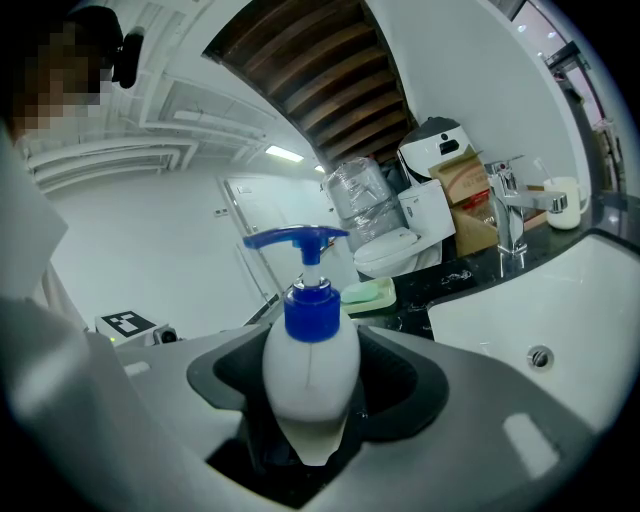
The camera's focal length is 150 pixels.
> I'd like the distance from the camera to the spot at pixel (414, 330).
Roughly 18.4 cm from the viewpoint.
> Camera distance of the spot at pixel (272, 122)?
About 181.8 cm.
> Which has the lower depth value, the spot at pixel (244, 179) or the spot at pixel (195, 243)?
the spot at pixel (195, 243)
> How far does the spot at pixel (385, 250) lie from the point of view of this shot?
Approximately 85.9 cm.
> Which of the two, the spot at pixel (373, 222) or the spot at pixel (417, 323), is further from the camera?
I think the spot at pixel (373, 222).
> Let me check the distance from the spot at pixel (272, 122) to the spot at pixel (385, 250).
Roughly 242.3 cm in a straight line.
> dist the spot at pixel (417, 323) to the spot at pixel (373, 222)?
The distance is about 111.4 cm.
